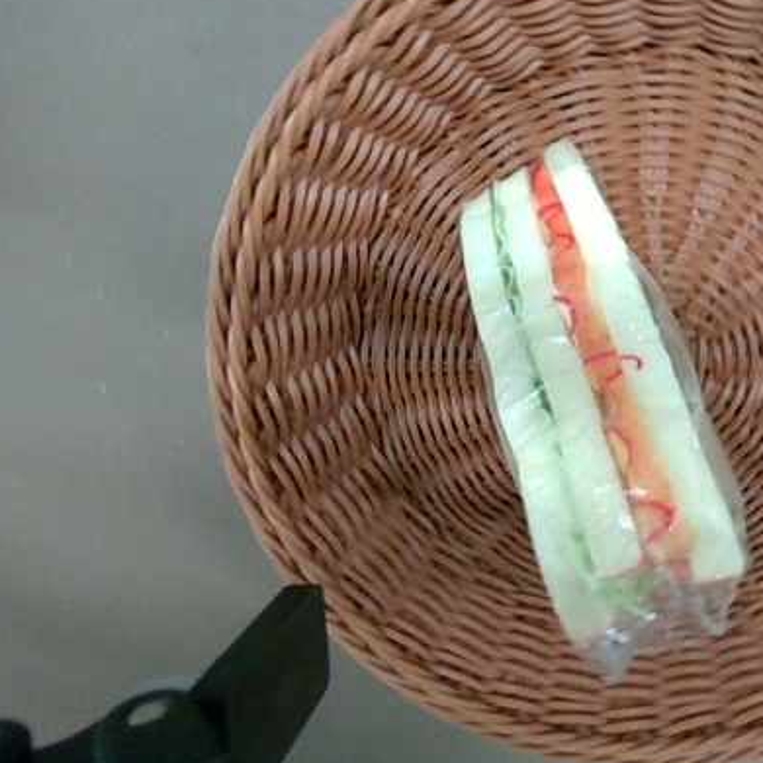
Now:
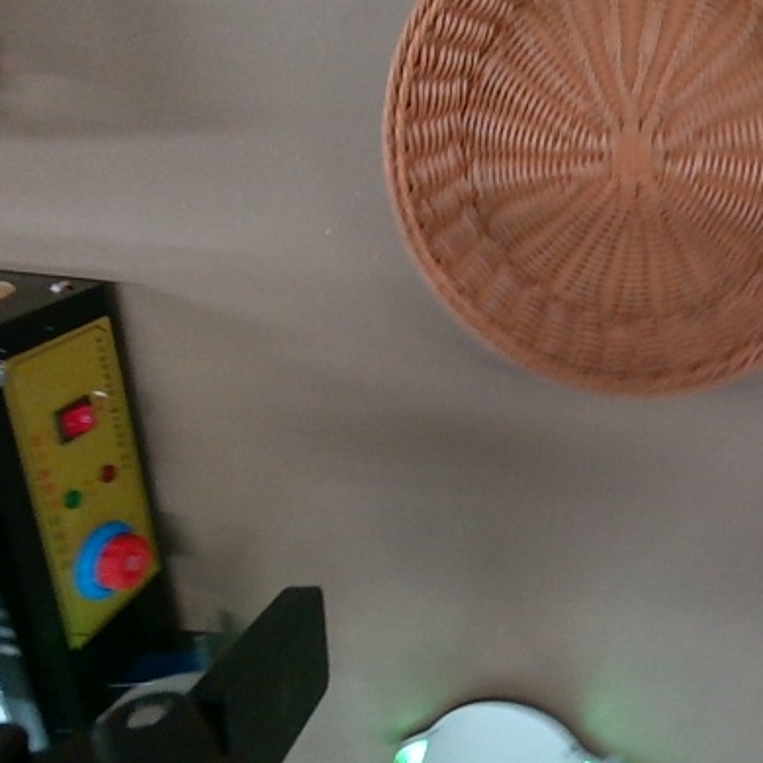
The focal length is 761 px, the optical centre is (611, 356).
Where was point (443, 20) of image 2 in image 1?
[363, 82]
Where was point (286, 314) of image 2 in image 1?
[0, 511]
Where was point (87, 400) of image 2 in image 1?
out of view
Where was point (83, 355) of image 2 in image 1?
out of view
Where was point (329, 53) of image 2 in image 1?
[157, 101]
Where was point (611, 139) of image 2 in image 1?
hidden
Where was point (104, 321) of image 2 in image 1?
out of view
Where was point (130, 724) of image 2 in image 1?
on the gripper
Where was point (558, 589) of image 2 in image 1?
out of view
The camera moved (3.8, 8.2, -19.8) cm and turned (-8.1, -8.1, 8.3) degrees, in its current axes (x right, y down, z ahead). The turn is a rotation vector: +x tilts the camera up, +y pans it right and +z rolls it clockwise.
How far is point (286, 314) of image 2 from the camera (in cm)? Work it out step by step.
In image 1: (0, 511)
Lens distortion: small
With the camera's turn undone = (0, 511) rotated by (8.1, 8.1, -8.3) degrees = (189, 462)
Shift in y = 462 − 314 = 148 px
Pixels from centre = 462 − 356 = 106 px
Depth = (focal length × move down − pixels from centre × move ahead) ÷ shift = (761 × 8.2 − 106 × (-19.8)) ÷ 148 = (6240.2 − (-2098.8)) ÷ 148 = 8339 ÷ 148 = 56.3 cm
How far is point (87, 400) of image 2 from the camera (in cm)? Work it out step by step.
In image 1: out of view, so can't triangulate
Depth by eye ≈ 54.1 cm
